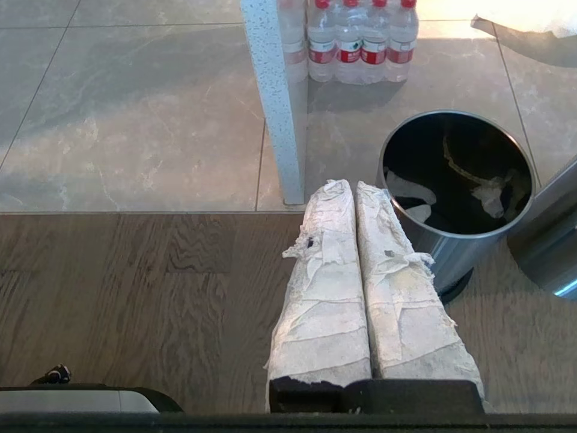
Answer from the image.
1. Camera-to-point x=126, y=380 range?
~70.4 centimetres
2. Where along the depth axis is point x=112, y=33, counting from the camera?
~113.8 centimetres
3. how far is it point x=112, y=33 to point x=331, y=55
~65.2 centimetres
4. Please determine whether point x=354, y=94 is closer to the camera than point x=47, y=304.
Nope
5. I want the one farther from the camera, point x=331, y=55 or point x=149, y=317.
Point x=331, y=55
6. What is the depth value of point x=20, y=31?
~117.7 centimetres
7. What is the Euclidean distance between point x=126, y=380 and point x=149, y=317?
~11.2 centimetres
